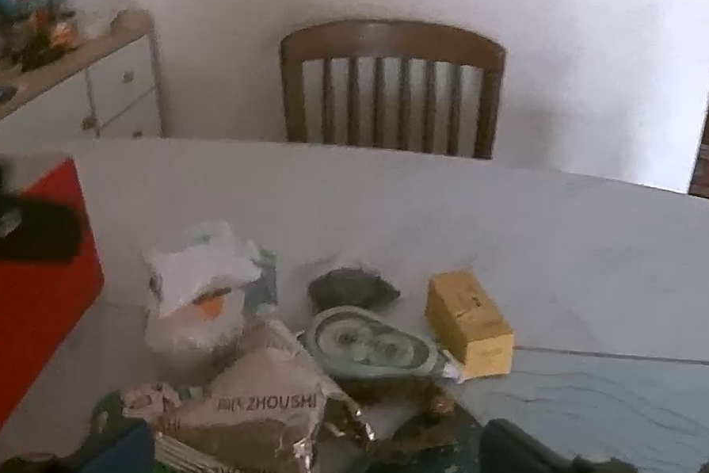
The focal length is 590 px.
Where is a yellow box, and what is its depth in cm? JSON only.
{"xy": [467, 324], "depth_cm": 33.4}
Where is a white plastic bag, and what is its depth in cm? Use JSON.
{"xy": [199, 295], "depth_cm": 29.4}
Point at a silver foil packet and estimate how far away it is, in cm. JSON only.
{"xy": [255, 421], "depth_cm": 24.8}
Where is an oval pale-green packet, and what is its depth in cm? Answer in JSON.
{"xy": [373, 345], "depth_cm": 34.2}
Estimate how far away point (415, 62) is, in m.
1.122
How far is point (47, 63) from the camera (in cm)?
95.4
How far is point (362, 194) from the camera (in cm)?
52.9
